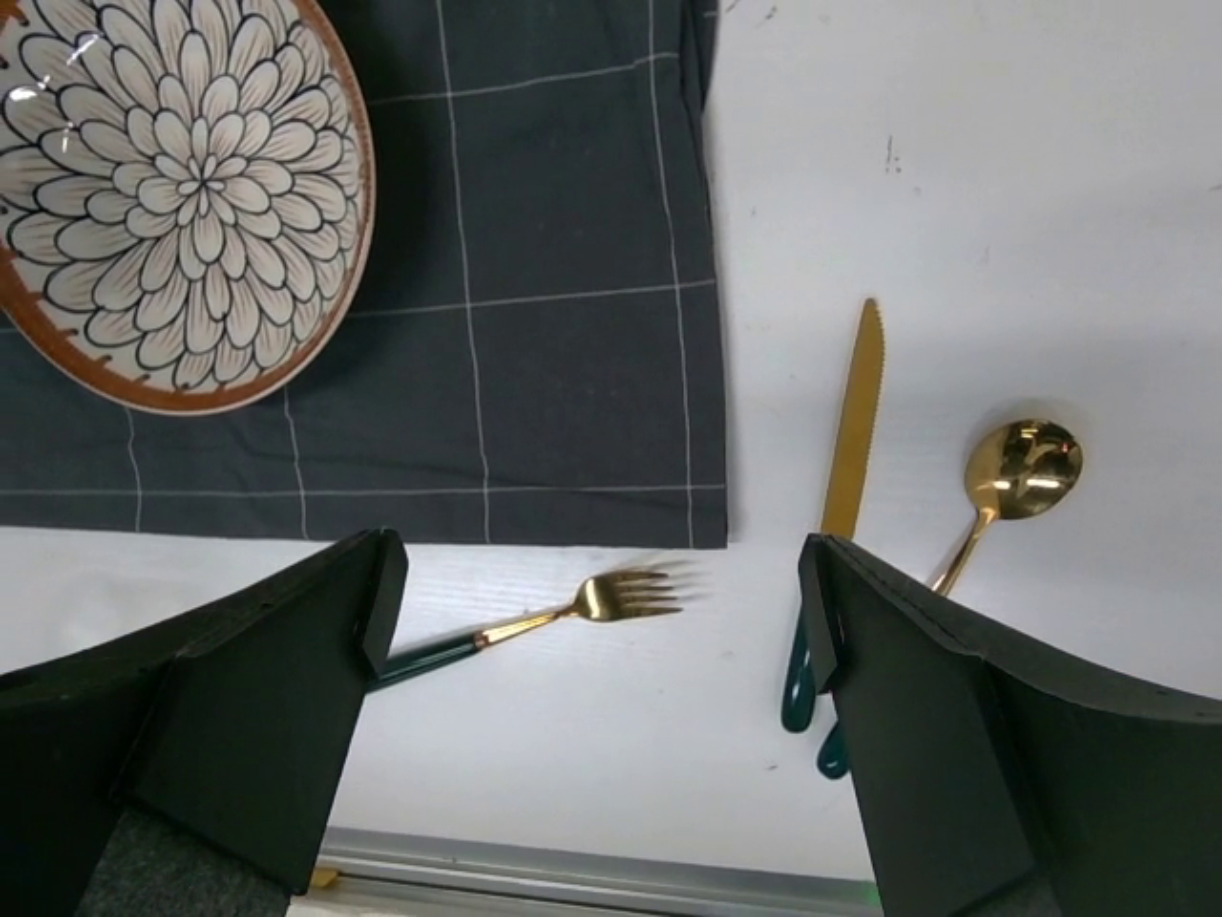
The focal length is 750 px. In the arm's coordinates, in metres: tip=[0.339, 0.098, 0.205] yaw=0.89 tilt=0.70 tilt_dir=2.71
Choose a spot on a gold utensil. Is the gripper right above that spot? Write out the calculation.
Gold utensil: pixel (1024, 467)
Going straight down, the gripper lands at: (703, 418)
Error right in the image: about 0.127 m
Error up in the image: about -0.013 m
Image right, in the arm's axes = (cos(yaw), sin(yaw)) = (cos(0.89), sin(0.89)) = (0.629, 0.777)
Image up, in the arm's axes = (-sin(yaw), cos(yaw)) = (-0.777, 0.629)
Move = error right * image right + error up * image up = 0.127 * (0.629, 0.777) + (-0.013) * (-0.777, 0.629) = (0.090, 0.091) m
New position = tip + move = (0.339, 0.098) + (0.090, 0.091) = (0.429, 0.189) m
Length of the move = sqrt(0.090^2 + 0.091^2) = 0.128 m
Lined up (within 0.02 m)? 0.128 >= 0.02, so no
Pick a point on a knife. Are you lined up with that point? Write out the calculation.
Knife: pixel (846, 482)
Going straight down, the gripper lands at: (703, 418)
Error right in the image: about 0.061 m
Error up in the image: about -0.026 m
Image right, in the arm's axes = (cos(yaw), sin(yaw)) = (cos(0.89), sin(0.89)) = (0.629, 0.777)
Image up, in the arm's axes = (-sin(yaw), cos(yaw)) = (-0.777, 0.629)
Move = error right * image right + error up * image up = 0.061 * (0.629, 0.777) + (-0.026) * (-0.777, 0.629) = (0.059, 0.031) m
New position = tip + move = (0.339, 0.098) + (0.059, 0.031) = (0.398, 0.129) m
Length of the move = sqrt(0.059^2 + 0.031^2) = 0.067 m
Lined up (within 0.02 m)? 0.067 >= 0.02, so no
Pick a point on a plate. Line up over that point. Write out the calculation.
Plate: pixel (188, 151)
Going straight down, the gripper lands at: (703, 418)
Error right in the image: about -0.237 m
Error up in the image: about 0.116 m
Image right, in the arm's axes = (cos(yaw), sin(yaw)) = (cos(0.89), sin(0.89)) = (0.629, 0.777)
Image up, in the arm's axes = (-sin(yaw), cos(yaw)) = (-0.777, 0.629)
Move = error right * image right + error up * image up = -0.237 * (0.629, 0.777) + 0.116 * (-0.777, 0.629) = (-0.239, -0.111) m
New position = tip + move = (0.339, 0.098) + (-0.239, -0.111) = (0.100, -0.013) m
Length of the move = sqrt((-0.239)^2 + (-0.111)^2) = 0.264 m
Lined up before moving (within 0.02 m)? 0.264 >= 0.02, so no
